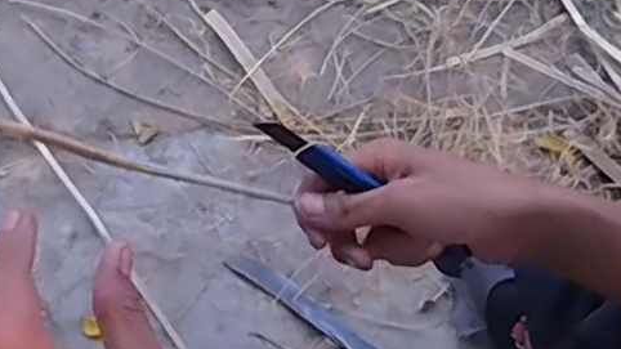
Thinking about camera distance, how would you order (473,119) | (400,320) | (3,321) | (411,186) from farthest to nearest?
(473,119) > (400,320) > (411,186) > (3,321)

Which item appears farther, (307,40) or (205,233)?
(307,40)

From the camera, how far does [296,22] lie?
4.407 ft

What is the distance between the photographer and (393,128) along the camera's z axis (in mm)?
1215

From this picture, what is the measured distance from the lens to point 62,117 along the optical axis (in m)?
1.252

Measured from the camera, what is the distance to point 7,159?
1228mm

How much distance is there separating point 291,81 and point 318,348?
0.444 meters

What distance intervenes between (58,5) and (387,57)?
0.584 m

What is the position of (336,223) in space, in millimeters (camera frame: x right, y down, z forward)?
(16, 28, 456)

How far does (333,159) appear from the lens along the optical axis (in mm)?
461

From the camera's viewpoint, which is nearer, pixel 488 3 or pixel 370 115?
pixel 370 115

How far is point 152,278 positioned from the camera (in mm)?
1104

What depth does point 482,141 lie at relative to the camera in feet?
3.925

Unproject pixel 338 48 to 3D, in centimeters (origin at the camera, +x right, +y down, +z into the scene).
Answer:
(4.8, -21.6, 130.6)

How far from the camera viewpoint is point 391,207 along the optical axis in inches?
17.72

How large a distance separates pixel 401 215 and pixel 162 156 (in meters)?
0.829

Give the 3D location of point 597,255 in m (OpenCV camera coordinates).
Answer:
(0.170, 0.048, 0.457)

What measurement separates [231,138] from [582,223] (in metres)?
0.835

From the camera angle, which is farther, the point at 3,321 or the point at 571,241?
the point at 571,241

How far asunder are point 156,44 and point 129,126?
0.525 ft

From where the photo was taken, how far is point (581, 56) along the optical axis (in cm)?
128.0

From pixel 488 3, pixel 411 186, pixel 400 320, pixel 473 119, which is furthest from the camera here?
pixel 488 3

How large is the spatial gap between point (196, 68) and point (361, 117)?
29.0 centimetres
